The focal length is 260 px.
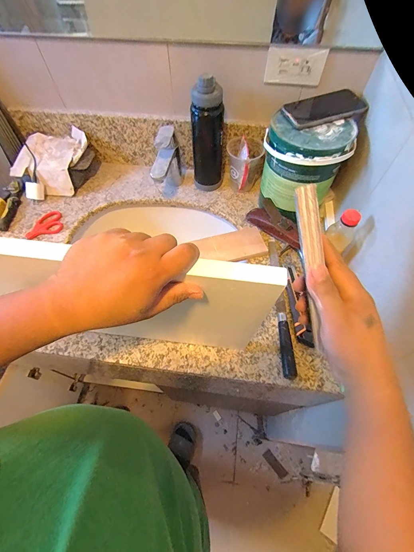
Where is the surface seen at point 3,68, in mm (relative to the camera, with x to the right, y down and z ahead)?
(-510, -520, 660)

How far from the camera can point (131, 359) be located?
52.3cm

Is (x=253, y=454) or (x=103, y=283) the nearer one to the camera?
(x=103, y=283)

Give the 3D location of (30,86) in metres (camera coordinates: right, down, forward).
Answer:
(-0.475, -0.510, 0.708)

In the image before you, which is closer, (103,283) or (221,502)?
(103,283)

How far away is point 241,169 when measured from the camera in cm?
69.1

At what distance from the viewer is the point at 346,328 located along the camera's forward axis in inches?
9.56

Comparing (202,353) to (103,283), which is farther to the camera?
(202,353)

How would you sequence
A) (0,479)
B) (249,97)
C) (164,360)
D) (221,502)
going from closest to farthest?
(0,479) → (164,360) → (249,97) → (221,502)

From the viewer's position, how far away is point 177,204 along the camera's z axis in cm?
75.6

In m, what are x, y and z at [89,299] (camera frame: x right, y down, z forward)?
(-0.104, 0.021, 0.234)

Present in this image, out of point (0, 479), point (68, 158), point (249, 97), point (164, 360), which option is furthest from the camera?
point (68, 158)

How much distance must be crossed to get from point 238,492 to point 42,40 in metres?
1.624

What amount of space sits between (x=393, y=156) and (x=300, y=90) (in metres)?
0.292

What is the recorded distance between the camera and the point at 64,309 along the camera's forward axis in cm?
23.3

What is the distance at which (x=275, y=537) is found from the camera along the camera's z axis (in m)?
1.038

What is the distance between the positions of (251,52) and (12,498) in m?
0.774

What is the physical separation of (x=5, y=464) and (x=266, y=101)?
0.774 m

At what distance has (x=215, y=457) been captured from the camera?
1.186 metres

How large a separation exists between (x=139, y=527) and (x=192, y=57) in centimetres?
78.4

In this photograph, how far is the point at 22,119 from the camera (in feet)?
2.461

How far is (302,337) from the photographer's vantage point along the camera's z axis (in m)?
0.527

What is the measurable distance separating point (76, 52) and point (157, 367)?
0.747 m
